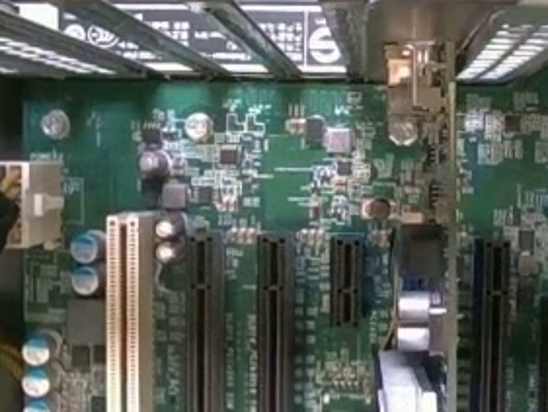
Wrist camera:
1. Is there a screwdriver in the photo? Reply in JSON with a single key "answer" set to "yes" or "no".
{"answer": "no"}
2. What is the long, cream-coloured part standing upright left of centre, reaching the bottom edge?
An expansion slot
3. Distance, pixel (x=180, y=321) to the spot at (x=410, y=371)? I need it in cm. Number only.
8.2
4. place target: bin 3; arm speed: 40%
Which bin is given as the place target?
The place target is bin 3.
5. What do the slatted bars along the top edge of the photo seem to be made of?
They seem to be made of metal.
6. For this image, is the spot at (x=410, y=371) less than 20 cm away from the camera?
Yes
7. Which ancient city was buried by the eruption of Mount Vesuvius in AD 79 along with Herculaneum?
Pompeii was buried along with Herculaneum.
